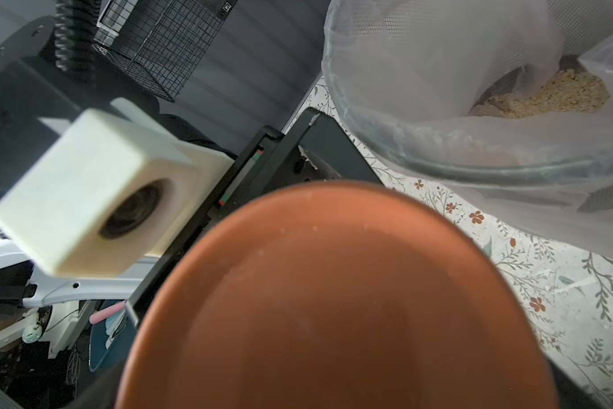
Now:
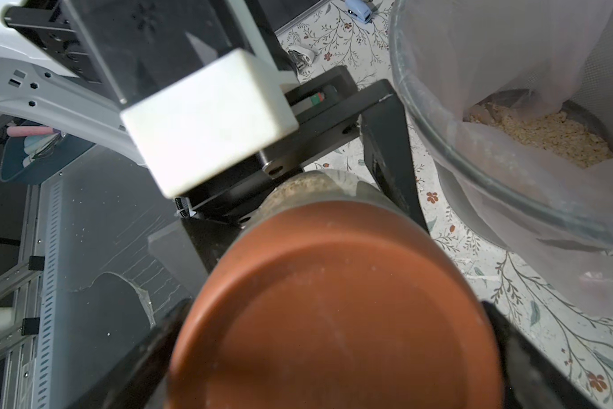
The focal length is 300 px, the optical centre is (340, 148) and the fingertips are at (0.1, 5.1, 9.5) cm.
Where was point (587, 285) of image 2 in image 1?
out of view
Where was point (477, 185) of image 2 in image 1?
[451, 180]
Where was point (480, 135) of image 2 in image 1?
[428, 127]
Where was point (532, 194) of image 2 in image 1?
[498, 162]
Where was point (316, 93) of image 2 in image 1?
[256, 151]
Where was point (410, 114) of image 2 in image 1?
[358, 138]
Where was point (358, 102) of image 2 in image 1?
[292, 136]
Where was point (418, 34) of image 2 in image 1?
[358, 69]
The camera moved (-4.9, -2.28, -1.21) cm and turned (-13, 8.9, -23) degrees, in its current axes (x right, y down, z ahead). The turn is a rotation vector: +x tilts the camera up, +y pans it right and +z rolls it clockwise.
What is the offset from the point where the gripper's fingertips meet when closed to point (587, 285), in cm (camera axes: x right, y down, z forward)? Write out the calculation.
In image 1: out of view, so can't triangulate
Estimated depth: about 19.4 cm
Right of the camera: about 16.1 cm
Down from the camera: about 8.3 cm
Offset = (right, down, depth) - fingertips = (16.1, 8.3, 19.4) - (0.1, 5.1, 9.5) = (16.0, 3.2, 9.9) cm
Between the fingers? no
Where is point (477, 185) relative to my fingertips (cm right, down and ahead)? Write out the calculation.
In image 1: (451, 180)
Lens distortion: small
Corrected for the turn = (451, 180) rotated by (13, -8.9, 23) degrees = (394, 143)
Shift in x = 394 - 477 = -83 px
Pixels from centre = 394 - 340 = 54 px
Depth = (focal length * move right - pixels from centre * move ahead) / shift = (300 * (-4.9) - 54 * (-1.21)) / (-83) = (-1470 - (-65.34)) / (-83) = -1404.66 / (-83) = 16.9 cm
Right of the camera: about 7.7 cm
Down from the camera: about 1.9 cm
Offset = (right, down, depth) - fingertips = (7.7, 1.9, 16.9) - (0.1, 5.1, 9.5) = (7.6, -3.2, 7.4) cm
Between the fingers? no
